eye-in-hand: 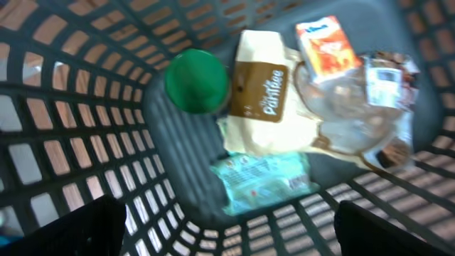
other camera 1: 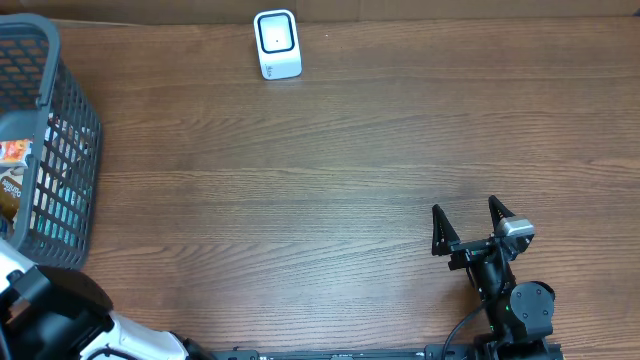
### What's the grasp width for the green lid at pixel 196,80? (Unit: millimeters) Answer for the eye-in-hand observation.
About 65 mm.

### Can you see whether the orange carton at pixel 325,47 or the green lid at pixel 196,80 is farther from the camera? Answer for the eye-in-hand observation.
The orange carton.

